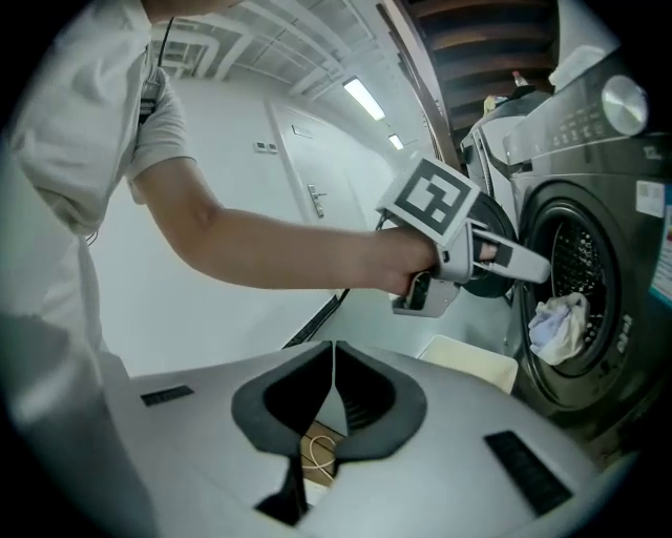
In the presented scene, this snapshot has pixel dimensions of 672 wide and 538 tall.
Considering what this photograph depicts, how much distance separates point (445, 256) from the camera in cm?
12.6

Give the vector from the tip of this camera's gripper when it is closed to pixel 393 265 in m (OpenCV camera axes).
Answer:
(0.064, -0.054, 0.049)

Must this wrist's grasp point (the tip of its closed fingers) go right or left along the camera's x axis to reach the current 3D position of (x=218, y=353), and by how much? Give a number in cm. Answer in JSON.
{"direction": "left", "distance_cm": 62.5}

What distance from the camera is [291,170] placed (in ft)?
4.041

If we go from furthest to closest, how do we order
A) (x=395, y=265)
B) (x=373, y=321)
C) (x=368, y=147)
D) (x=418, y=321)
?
1. (x=368, y=147)
2. (x=373, y=321)
3. (x=418, y=321)
4. (x=395, y=265)

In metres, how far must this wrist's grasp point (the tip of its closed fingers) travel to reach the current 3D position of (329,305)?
1.356

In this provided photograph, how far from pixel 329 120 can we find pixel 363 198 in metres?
1.358

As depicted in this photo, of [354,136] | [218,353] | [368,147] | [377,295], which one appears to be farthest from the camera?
[368,147]

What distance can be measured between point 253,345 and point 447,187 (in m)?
1.081

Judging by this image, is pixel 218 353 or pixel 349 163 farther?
pixel 349 163

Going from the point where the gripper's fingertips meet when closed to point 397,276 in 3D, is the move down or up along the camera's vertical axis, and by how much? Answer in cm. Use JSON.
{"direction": "up", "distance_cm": 4.1}

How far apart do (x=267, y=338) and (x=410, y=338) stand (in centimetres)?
88.5

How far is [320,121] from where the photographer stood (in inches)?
67.17

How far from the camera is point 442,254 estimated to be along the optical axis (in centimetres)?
12.6

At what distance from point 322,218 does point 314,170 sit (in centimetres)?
53.4

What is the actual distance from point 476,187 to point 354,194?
7.410 ft

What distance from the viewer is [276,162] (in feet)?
3.693

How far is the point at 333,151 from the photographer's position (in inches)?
73.04

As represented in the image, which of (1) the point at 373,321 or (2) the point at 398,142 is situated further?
(2) the point at 398,142

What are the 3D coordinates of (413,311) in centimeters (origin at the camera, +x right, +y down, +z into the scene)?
(8.7, 5.3, 16.7)

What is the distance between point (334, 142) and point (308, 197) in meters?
1.270

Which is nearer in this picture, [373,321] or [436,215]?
[436,215]

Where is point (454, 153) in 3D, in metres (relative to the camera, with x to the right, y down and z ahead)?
(1.216, -1.171, 1.204)

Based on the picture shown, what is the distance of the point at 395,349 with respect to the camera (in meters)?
0.811

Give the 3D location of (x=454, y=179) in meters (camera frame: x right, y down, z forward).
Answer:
(0.101, -0.076, 0.108)

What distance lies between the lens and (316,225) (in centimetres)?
144.0

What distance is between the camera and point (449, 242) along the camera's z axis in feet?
0.384
